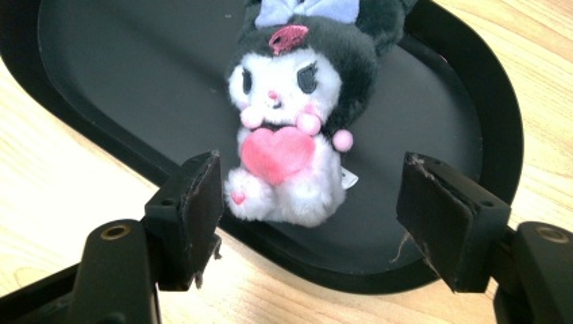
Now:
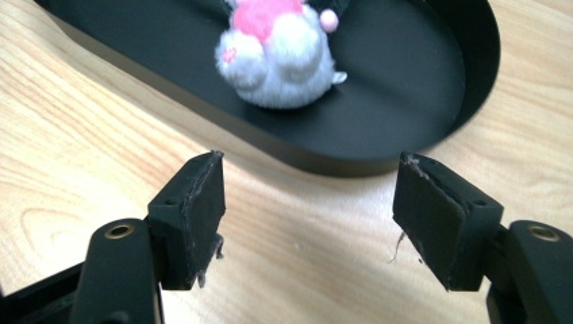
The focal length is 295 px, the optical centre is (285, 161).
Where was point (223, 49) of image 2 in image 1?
[233, 192]
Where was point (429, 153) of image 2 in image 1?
hidden
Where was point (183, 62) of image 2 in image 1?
[189, 144]
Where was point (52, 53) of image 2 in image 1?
[54, 127]
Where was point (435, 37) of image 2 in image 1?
[458, 117]
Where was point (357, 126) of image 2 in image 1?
[365, 222]
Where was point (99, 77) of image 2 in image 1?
[106, 158]
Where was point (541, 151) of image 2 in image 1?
hidden
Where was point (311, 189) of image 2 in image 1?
[317, 286]
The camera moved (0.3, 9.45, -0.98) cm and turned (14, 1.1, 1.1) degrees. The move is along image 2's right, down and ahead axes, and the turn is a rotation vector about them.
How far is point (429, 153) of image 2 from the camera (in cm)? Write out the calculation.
Same point in image 1: hidden, so can't triangulate
Depth by eye: about 16.2 cm
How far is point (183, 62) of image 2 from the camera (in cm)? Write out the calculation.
Same point in image 1: (189, 144)
Lens distortion: small
Corrected for the turn = (189, 144) rotated by (-14, -1.1, -1.1) degrees = (181, 219)
Parallax in y = 219 - 62 = 157 px
Pixels from centre = 219 - 161 = 58 px
Depth = (focal length * move down - pixels from centre * move ahead) / parallax = (295 * 9.45 - 58 * (-0.98)) / 157 = (2787.75 - (-56.84)) / 157 = 2844.59 / 157 = 18.1 cm
